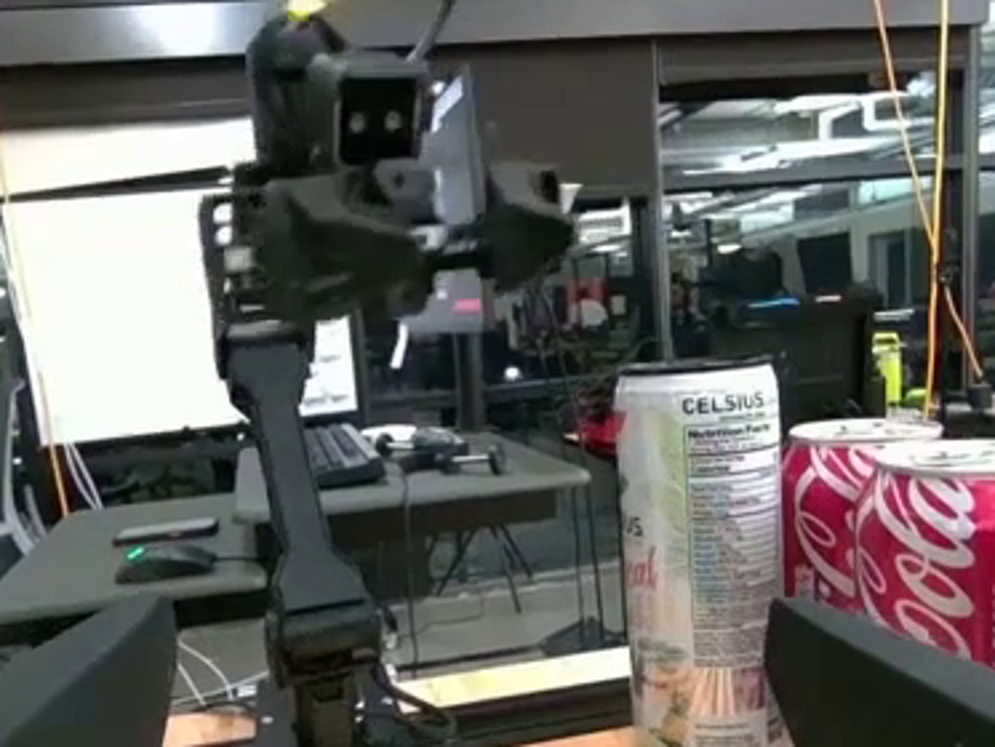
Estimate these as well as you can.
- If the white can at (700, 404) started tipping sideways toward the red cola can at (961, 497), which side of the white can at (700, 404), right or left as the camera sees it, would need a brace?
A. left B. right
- B.
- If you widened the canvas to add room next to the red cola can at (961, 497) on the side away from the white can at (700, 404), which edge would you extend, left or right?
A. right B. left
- A.
